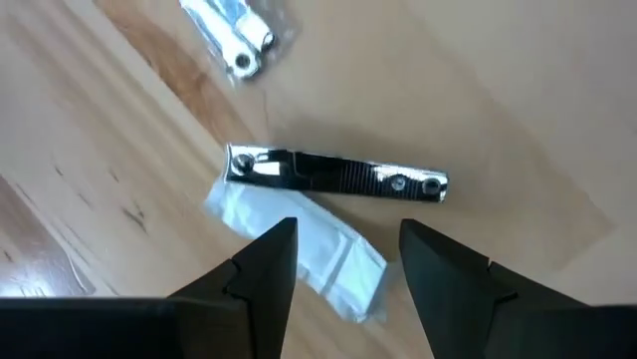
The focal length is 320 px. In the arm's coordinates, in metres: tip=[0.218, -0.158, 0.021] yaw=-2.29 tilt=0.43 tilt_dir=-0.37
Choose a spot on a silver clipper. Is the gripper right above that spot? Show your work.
Silver clipper: pixel (339, 174)
Where the gripper would land: (352, 234)
Error right in the image ≈ -0.004 m
Error up in the image ≈ 0.023 m
Image right, in the arm's axes = (cos(yaw), sin(yaw)) = (cos(-2.29), sin(-2.29)) = (-0.659, -0.752)
Image up, in the arm's axes = (-sin(yaw), cos(yaw)) = (0.752, -0.659)
Move = error right × image right + error up × image up = -0.004 × (-0.659, -0.752) + 0.023 × (0.752, -0.659) = (0.020, -0.012) m
New position = tip + move = (0.218, -0.158) + (0.020, -0.012) = (0.238, -0.170) m
Distance to move = √(0.020² + (-0.012)²) = 0.023 m
Lined up (within 0.02 m)? 0.023 ≥ 0.02, so no
